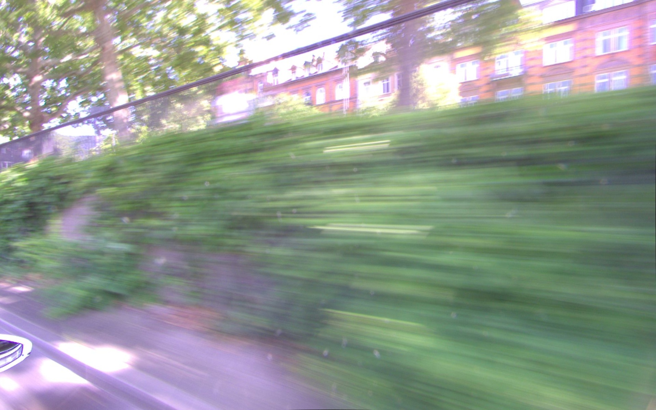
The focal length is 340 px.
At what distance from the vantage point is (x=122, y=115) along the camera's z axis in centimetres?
550

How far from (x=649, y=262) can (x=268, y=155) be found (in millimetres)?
2775

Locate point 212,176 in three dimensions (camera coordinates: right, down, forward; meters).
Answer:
(-1.11, -0.32, 3.23)

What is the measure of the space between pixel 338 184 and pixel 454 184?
932 mm

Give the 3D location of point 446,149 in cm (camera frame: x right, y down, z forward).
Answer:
(83, -42, 238)

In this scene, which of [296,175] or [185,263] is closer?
[296,175]

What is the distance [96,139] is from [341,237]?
5796 mm

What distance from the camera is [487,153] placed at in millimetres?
2064

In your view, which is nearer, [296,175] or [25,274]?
[296,175]

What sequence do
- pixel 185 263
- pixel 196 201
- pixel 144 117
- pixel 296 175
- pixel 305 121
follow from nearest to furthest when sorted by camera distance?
pixel 296 175
pixel 305 121
pixel 196 201
pixel 185 263
pixel 144 117

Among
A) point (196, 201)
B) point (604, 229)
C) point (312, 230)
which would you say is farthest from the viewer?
point (196, 201)

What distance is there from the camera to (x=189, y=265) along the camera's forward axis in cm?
416

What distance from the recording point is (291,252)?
2912 millimetres

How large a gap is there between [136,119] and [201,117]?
2.08 meters

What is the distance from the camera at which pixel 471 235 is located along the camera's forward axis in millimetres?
1991

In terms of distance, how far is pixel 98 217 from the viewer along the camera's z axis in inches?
198

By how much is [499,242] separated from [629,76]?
36.9 inches

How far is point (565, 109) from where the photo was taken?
2.03 meters

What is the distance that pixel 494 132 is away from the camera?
197cm

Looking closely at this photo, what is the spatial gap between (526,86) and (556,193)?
0.61 m

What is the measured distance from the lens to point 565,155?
1909mm

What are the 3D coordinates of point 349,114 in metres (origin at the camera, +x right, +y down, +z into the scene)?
(0.19, -0.85, 3.06)

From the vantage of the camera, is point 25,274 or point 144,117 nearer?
point 144,117
